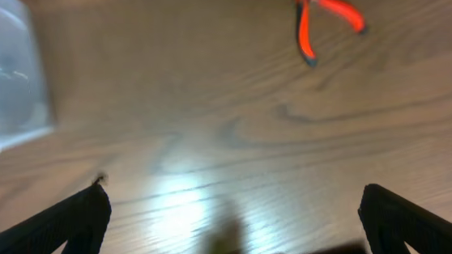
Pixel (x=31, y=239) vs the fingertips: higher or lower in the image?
lower

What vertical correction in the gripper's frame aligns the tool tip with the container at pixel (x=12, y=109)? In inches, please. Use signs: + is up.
-2.4

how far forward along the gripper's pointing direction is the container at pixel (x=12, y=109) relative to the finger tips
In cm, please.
21.6

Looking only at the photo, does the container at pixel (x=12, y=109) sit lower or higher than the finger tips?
higher

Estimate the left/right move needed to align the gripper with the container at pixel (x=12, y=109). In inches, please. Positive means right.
-10.7

